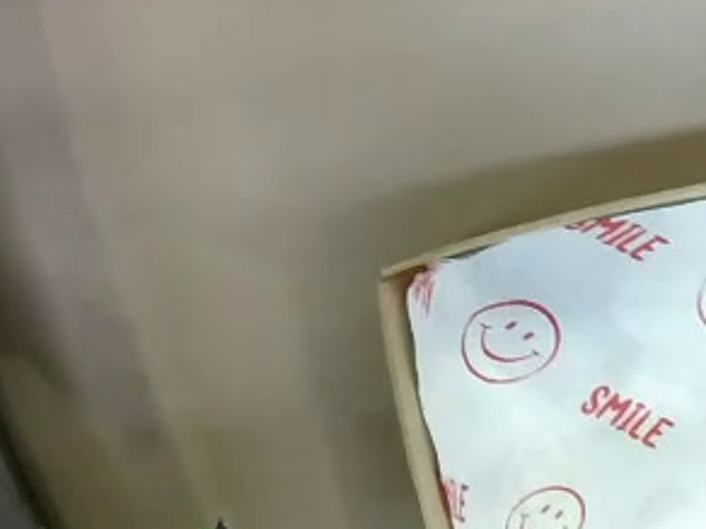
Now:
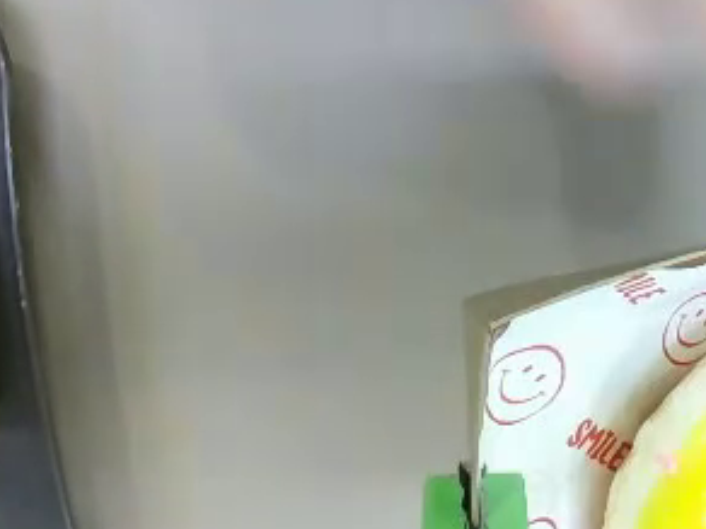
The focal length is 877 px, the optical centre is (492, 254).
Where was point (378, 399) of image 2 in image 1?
out of view
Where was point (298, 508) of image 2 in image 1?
[430, 57]
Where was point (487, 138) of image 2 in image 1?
out of view
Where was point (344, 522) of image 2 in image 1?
[538, 74]
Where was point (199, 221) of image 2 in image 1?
out of view
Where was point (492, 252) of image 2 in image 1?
out of view
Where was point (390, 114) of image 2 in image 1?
out of view
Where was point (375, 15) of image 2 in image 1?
out of view
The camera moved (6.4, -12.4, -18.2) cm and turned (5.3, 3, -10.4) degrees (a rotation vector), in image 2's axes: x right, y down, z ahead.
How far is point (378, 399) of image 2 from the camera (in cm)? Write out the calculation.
Match in image 1: out of view, so can't triangulate
Depth ≈ 32.7 cm
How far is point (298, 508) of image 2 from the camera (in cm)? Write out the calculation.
Match in image 1: (430, 57)
Lens distortion: too large to triangulate
Depth ≈ 33.5 cm
